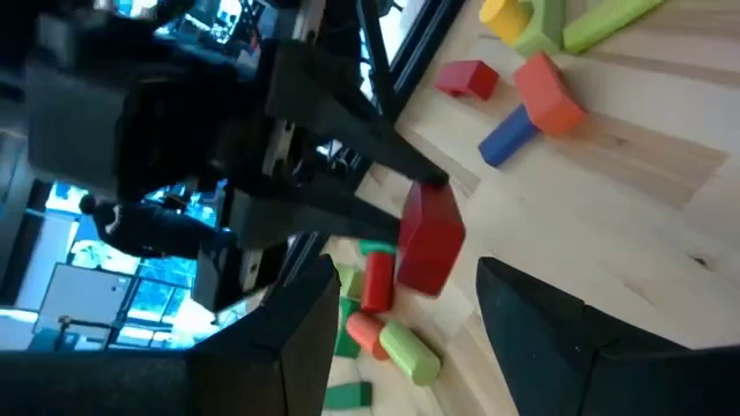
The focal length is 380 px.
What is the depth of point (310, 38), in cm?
16.4
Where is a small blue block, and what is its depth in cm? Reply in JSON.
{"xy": [515, 131], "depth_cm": 31.3}
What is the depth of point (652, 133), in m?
0.239
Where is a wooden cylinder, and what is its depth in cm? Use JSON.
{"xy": [363, 325], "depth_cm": 38.7}
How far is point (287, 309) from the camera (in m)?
0.073
